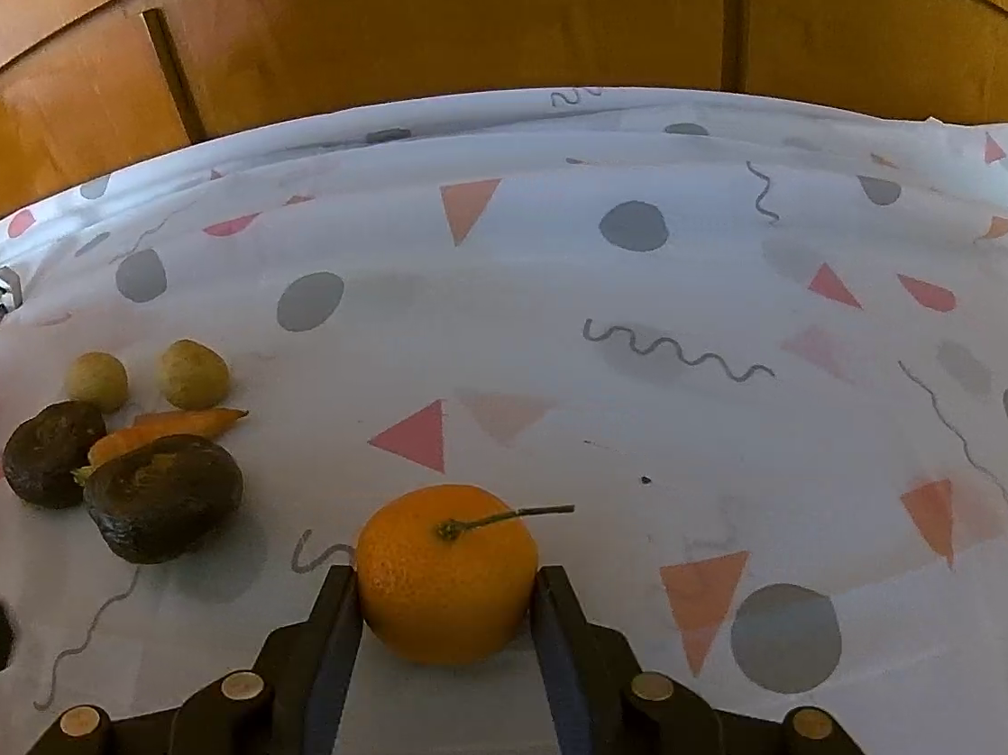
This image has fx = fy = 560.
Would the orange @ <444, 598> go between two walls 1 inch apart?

no

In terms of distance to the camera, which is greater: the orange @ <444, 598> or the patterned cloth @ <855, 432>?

That's the patterned cloth.

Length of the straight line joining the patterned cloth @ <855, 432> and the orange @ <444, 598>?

Around 14.1 centimetres.

